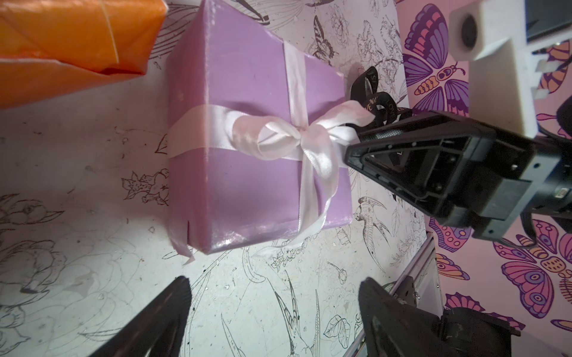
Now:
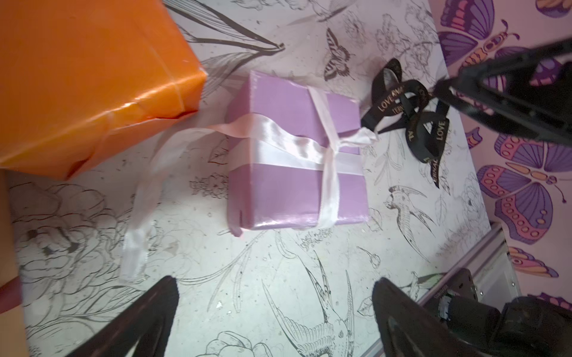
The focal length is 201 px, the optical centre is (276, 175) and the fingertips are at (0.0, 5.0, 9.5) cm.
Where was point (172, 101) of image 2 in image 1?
[94, 37]
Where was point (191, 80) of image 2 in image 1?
[135, 9]
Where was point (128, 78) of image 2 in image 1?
out of view
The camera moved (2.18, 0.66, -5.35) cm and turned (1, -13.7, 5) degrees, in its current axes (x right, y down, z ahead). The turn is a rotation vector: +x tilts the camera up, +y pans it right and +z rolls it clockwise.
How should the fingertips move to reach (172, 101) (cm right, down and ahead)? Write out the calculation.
In image 1: (94, 37)
Lens distortion: small
Without the rotation = (94, 37) rotated by (-1, 13.7, -5) degrees = (160, 75)
Parallax in y = 75 − 101 = -26 px
Pixels from centre = 75 − 175 = -100 px
Depth = (focal length × move down − pixels from centre × move ahead) ÷ parallax = (201 × 0.66 − (-100) × (-5.35)) ÷ (-26) = (132.66 − 535) ÷ (-26) = -402.34 ÷ (-26) = 15.5 cm
Right of the camera ≈ -8.0 cm
Down from the camera ≈ -5.4 cm
From the fingertips = (right, down, depth) − fingertips = (-8.0, -5.4, 15.5) − (0.0, 5.0, 9.5) = (-8.0, -10.4, 6.0) cm
Would the fingertips close on that exact spot? no
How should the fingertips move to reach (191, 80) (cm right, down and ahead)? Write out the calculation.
In image 1: (135, 9)
Lens distortion: small
Without the rotation = (135, 9) rotated by (-1, 13.7, -5) degrees = (187, 44)
Parallax in y = 44 − 80 = -36 px
Pixels from centre = 44 − 175 = -131 px
Depth = (focal length × move down − pixels from centre × move ahead) ÷ parallax = (201 × 0.66 − (-131) × (-5.35)) ÷ (-36) = (132.66 − 700.85) ÷ (-36) = -568.19 ÷ (-36) = 15.8 cm
Right of the camera ≈ -6.7 cm
Down from the camera ≈ -7.0 cm
From the fingertips = (right, down, depth) − fingertips = (-6.7, -7.0, 15.8) − (0.0, 5.0, 9.5) = (-6.7, -12.0, 6.3) cm
Would the fingertips close on that exact spot? no
